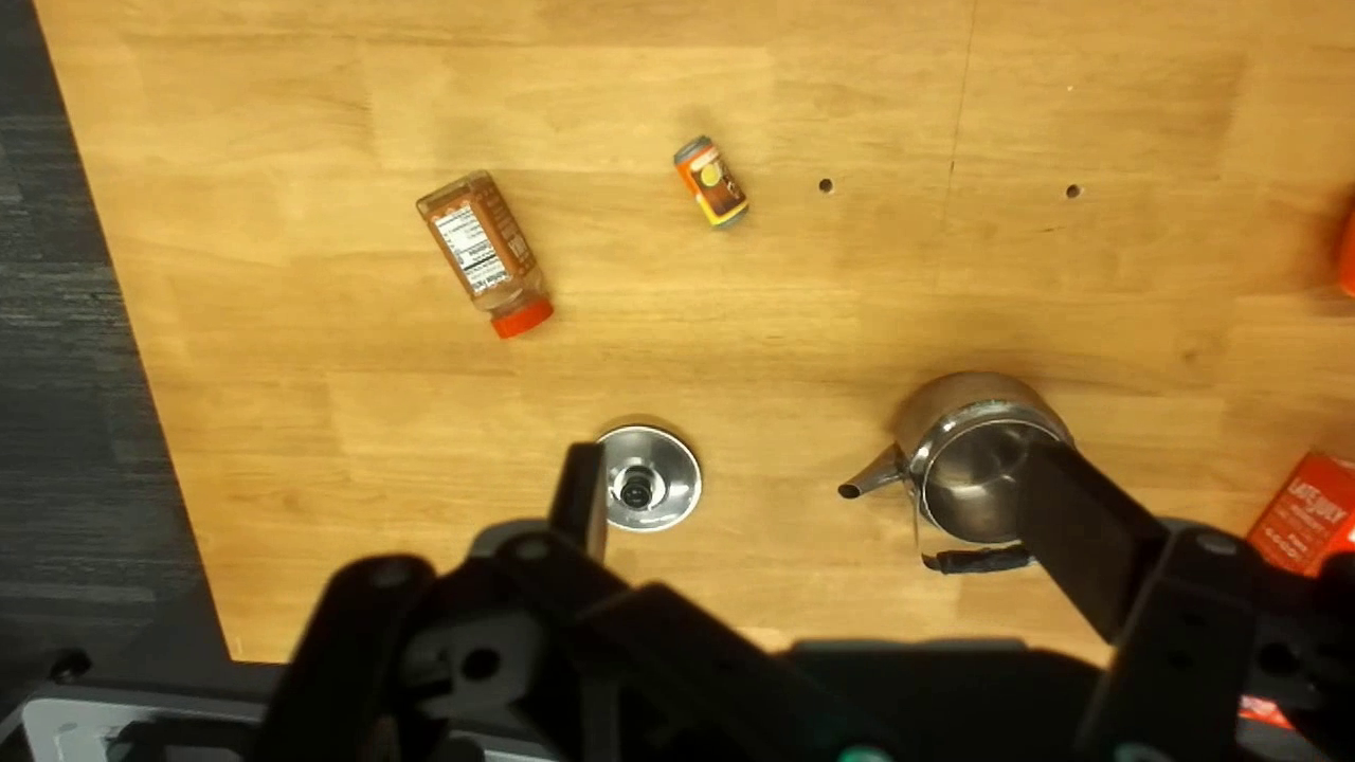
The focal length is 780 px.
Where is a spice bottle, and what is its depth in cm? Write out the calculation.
Position in the image: (481, 248)
Edges: (449, 184), (531, 328)
Apparent size = √((531 - 449)² + (328 - 184)²) = 166 px
Real size ≈ 10.8 cm
Depth = focal length × real size / apparent size = 780 × 10.8 / 166 = 50.7 cm
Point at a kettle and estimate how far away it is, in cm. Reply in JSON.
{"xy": [958, 399], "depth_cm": 52.4}
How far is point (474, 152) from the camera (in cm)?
52.6
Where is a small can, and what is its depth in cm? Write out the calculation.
Position in the image: (710, 181)
Edges: (687, 145), (735, 217)
Apparent size = √((735 - 687)² + (217 - 145)²) = 87 px
Real size ≈ 5.4 cm
Depth = focal length × real size / apparent size = 780 × 5.4 / 87 = 48.4 cm
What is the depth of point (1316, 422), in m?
0.556
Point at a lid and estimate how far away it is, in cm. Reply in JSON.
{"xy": [664, 490], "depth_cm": 60.4}
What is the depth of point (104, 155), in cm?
54.7
